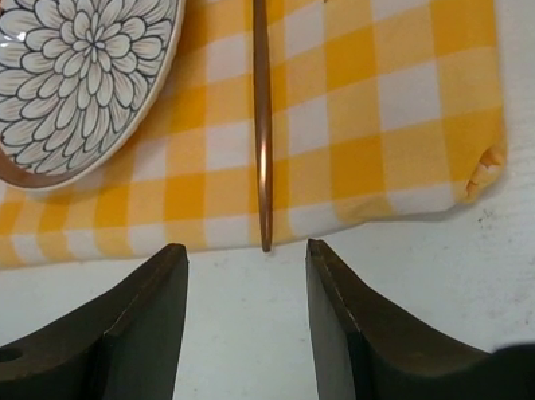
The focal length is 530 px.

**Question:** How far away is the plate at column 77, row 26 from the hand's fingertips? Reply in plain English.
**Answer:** The distance separating the plate at column 77, row 26 from the fingertips is 27.9 cm.

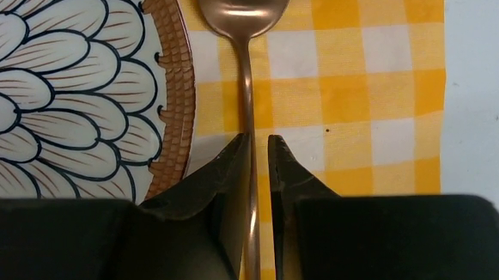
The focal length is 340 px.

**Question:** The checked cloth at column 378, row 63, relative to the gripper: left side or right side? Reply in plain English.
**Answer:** With the gripper as reference, the checked cloth at column 378, row 63 sits to the right.

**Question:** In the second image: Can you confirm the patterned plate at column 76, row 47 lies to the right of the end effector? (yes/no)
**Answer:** No

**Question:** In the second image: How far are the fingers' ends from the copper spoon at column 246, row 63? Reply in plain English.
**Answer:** From the fingertips, the distance to the copper spoon at column 246, row 63 comes to 3.8 cm.

